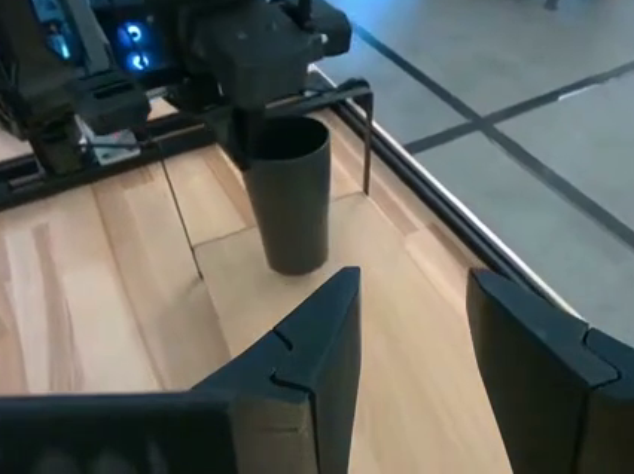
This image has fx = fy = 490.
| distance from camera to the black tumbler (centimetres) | 40 |
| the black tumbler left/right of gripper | left |
